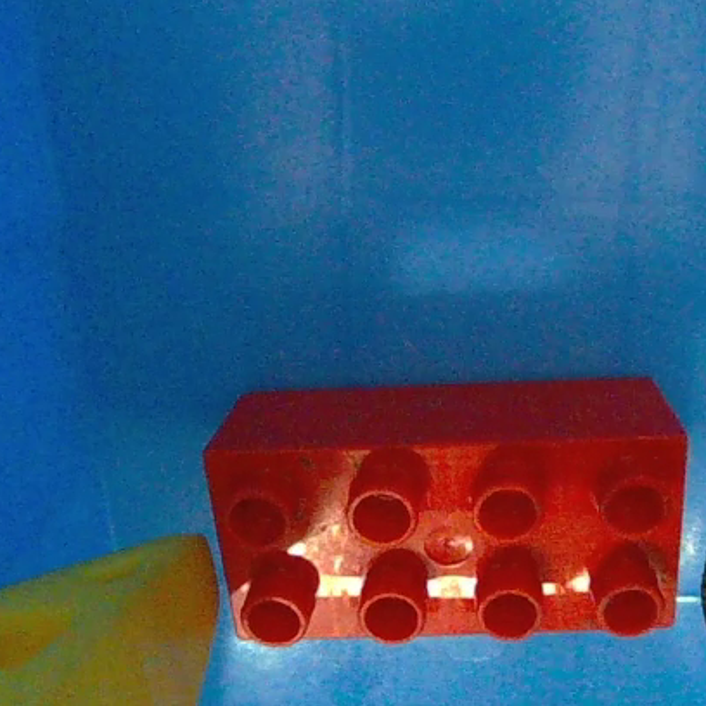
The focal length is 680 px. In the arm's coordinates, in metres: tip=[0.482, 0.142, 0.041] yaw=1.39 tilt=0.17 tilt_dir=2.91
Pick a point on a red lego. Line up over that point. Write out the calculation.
Red lego: pixel (511, 511)
Spot straight below the gripper: (461, 551)
Error right in the image ≈ 0.007 m
Error up in the image ≈ 0.007 m
Image right, in the arm's axes = (cos(yaw), sin(yaw)) = (cos(1.39), sin(1.39)) = (0.180, 0.984)
Image up, in the arm's axes = (-sin(yaw), cos(yaw)) = (-0.984, 0.180)
Move = error right * image right + error up * image up = 0.007 * (0.180, 0.984) + 0.007 * (-0.984, 0.180) = (-0.006, 0.008) m
Goal = tip + move = (0.482, 0.142) + (-0.006, 0.008) = (0.476, 0.150) m
Distance to move = sqrt((-0.006)^2 + 0.008^2) = 0.010 m
Already lined up (within 0.02 m)? 0.010 < 0.02, so yes
